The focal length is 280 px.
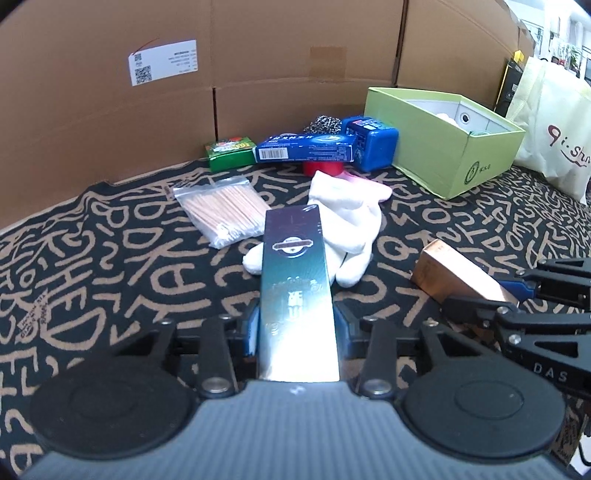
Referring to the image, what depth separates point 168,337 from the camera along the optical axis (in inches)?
3.15

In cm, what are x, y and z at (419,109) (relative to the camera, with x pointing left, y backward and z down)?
(-14.7, -27.6, -15.6)

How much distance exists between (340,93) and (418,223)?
0.246 m

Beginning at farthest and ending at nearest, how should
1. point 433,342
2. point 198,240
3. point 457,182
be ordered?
1. point 457,182
2. point 198,240
3. point 433,342

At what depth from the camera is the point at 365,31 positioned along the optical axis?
12.39 inches

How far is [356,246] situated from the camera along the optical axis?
0.186 metres

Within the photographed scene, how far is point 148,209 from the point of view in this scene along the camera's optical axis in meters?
0.230

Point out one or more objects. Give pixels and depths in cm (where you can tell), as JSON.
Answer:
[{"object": "dark teal carton", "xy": [296, 273], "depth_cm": 13.5}, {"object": "red roll", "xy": [323, 168]}]

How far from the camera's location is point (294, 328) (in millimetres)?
113

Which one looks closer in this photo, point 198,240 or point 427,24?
point 198,240

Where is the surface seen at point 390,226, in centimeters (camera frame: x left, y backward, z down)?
(-8.8, -24.2, -1.4)

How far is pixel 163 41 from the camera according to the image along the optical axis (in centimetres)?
20.7

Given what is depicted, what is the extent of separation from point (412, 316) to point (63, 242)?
0.298 meters

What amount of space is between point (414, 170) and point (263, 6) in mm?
275

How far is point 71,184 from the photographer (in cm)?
23.7

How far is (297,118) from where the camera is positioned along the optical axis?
14.27 inches

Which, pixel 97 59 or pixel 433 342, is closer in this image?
pixel 433 342

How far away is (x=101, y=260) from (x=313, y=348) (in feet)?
0.586
